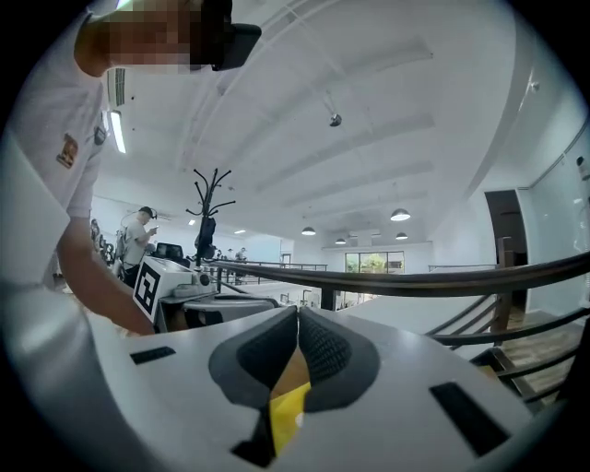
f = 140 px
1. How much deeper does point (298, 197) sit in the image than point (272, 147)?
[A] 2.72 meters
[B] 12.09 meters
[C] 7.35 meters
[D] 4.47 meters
A
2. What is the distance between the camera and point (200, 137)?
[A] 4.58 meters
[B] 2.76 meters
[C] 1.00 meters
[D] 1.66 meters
B
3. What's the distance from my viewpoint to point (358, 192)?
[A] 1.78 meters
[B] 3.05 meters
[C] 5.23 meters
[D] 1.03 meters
C
